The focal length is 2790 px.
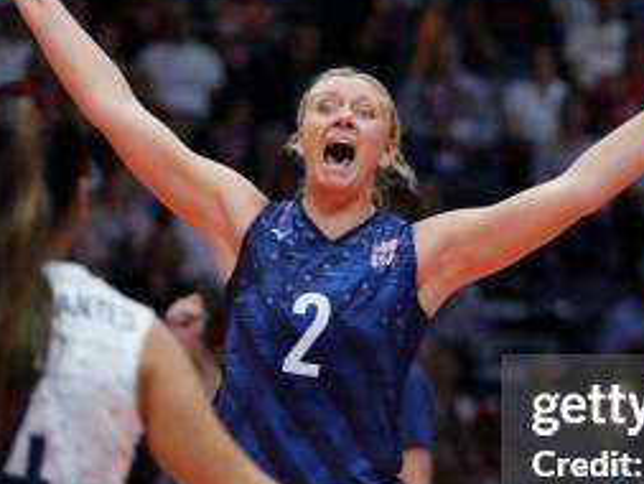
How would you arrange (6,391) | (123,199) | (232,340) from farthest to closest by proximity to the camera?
(123,199) → (232,340) → (6,391)

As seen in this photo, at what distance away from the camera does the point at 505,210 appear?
7.10 m

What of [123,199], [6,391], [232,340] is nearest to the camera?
[6,391]

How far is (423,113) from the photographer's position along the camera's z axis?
1714 centimetres

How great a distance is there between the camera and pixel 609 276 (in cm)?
1712

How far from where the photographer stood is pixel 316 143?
23.4ft

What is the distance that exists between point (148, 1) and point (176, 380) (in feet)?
41.3

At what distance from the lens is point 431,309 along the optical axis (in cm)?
713

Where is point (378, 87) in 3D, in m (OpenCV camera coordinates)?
(0.15, -0.40, 7.31)

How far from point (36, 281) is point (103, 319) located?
129mm

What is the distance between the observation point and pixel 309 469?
6748 millimetres

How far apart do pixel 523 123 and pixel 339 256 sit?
397 inches

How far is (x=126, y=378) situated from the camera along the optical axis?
4430 mm

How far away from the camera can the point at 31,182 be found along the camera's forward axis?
4.44 meters

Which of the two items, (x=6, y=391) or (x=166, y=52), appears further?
(x=166, y=52)

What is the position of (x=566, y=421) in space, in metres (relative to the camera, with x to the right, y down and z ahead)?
(1.07, 0.79, 12.22)

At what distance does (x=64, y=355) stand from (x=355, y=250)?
8.65 feet

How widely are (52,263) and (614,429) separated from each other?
7954mm

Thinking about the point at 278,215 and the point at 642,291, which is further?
the point at 642,291

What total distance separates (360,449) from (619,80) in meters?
10.8

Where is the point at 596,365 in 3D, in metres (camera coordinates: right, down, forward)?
(1.31, 0.59, 13.29)

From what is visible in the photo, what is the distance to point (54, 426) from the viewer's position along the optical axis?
4446 millimetres
